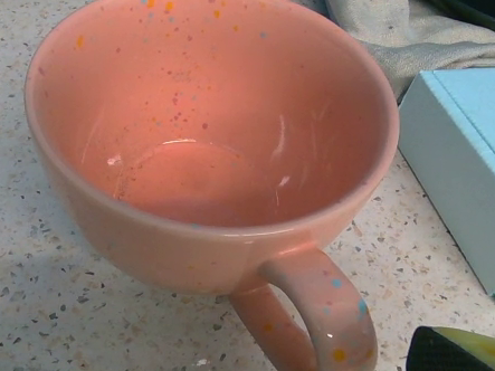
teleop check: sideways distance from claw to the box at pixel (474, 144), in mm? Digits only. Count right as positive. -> +117
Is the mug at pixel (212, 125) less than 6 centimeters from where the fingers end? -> No
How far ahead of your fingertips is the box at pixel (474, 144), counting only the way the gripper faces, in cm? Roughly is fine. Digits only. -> 11
